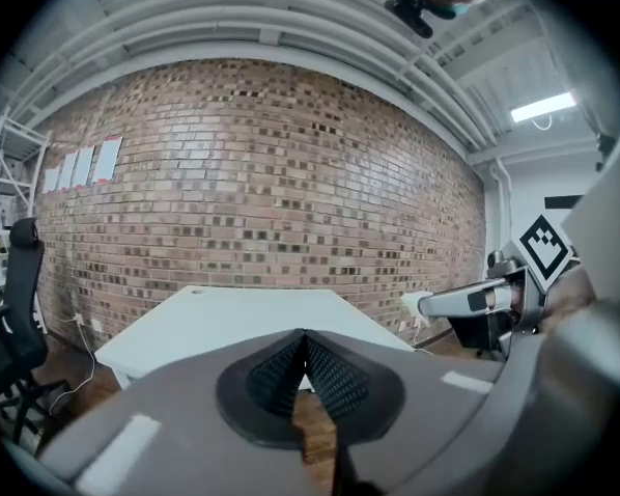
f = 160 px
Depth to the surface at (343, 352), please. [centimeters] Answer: The surface at (343, 352) sits about 7.4 cm away.
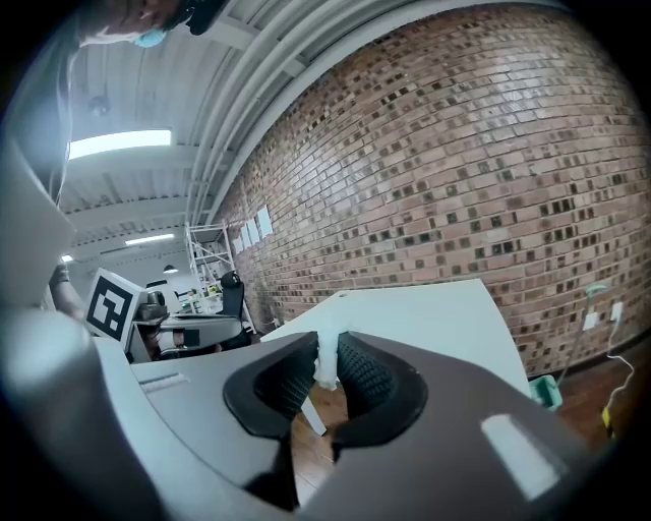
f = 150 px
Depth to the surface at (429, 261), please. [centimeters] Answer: The surface at (429, 261) sits about 66.5 cm away.
